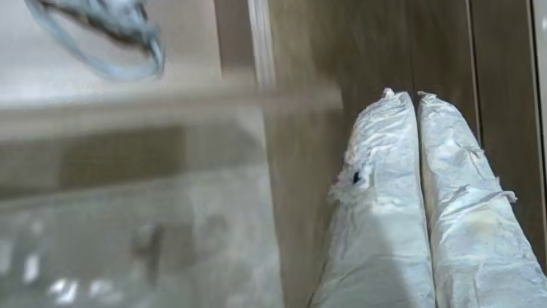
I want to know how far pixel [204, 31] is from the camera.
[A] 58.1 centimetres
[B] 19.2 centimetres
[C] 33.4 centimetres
A
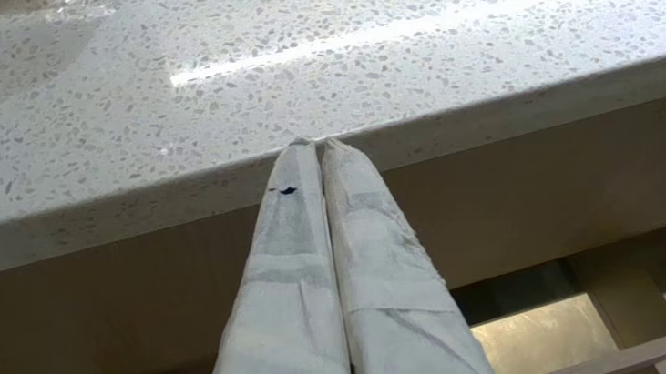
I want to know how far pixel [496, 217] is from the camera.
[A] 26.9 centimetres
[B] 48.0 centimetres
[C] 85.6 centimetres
B
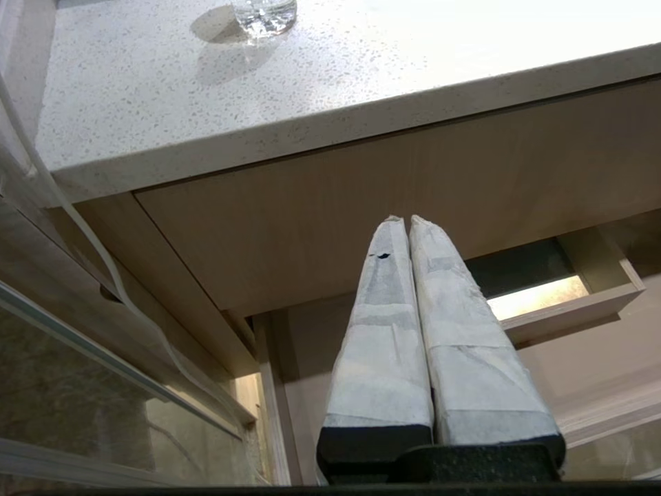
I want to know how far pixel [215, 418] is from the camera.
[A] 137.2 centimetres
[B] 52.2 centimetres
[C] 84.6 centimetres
C
